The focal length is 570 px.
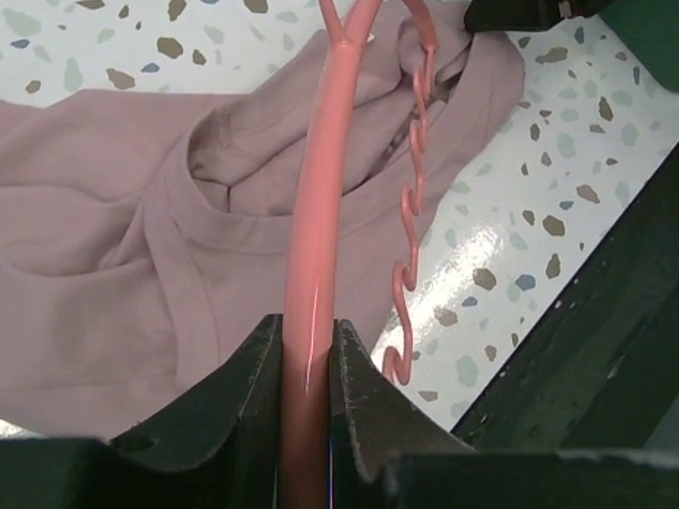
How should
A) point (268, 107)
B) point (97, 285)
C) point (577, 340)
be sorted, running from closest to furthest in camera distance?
point (97, 285), point (268, 107), point (577, 340)

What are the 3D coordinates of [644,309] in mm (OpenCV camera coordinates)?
(227, 41, 423)

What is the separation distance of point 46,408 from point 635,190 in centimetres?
43.7

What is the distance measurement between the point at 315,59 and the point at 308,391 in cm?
31.4

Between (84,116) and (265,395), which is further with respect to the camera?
(84,116)

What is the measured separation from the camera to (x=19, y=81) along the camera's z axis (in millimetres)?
367

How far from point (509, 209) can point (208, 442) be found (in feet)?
1.251

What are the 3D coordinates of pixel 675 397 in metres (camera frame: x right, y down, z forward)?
(0.245, 0.104, 0.416)

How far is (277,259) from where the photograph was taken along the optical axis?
36.8cm

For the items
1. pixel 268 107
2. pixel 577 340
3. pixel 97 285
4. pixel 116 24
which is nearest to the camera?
pixel 97 285

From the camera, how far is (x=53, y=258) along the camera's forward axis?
32.5 cm

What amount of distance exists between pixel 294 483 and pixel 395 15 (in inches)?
13.89

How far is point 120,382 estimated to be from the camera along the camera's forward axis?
33.3 cm

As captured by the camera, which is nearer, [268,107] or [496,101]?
[268,107]

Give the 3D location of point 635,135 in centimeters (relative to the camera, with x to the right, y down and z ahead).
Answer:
(23.8, -9.6, 45.1)

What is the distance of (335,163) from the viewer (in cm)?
13.8

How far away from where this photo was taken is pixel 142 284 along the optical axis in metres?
0.340

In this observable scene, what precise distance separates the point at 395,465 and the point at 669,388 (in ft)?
1.501

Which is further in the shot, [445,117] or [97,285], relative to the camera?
[445,117]

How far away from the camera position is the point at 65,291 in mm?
320

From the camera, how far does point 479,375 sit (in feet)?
1.302

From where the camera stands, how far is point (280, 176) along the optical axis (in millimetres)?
363

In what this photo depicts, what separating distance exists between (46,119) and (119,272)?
4.31 inches
